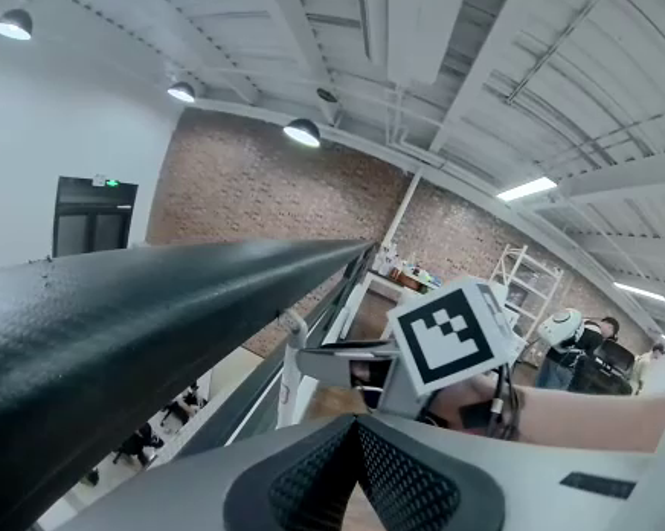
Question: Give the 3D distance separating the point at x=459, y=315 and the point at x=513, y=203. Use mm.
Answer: 4526

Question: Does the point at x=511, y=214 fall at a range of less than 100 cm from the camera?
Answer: No

